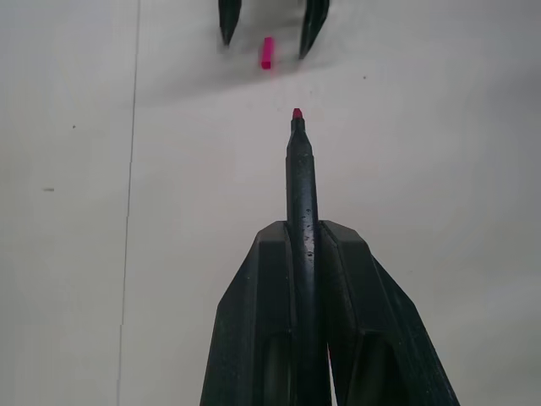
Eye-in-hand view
<question>Compute the depth of the black marker at (x=301, y=161) in camera coordinates. Measure in millimetres. Tell me briefly.</question>
<answer>103 millimetres.</answer>
<question>What distance is the surface at (x=128, y=259) from the camera at in millimetres? Tell me briefly.</question>
<answer>The camera is 271 millimetres from the surface at (x=128, y=259).</answer>
<question>Is the surface at (x=126, y=165) in excess of 620 millimetres from the lens?</question>
<answer>Nope</answer>
